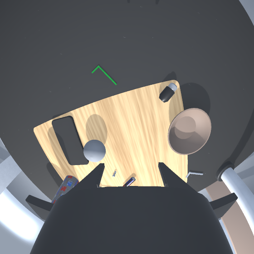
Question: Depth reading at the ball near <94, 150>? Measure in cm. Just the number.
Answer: 24.2

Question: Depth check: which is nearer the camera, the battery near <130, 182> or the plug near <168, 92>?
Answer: plug

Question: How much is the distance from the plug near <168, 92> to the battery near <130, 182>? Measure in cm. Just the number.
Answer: 26.5

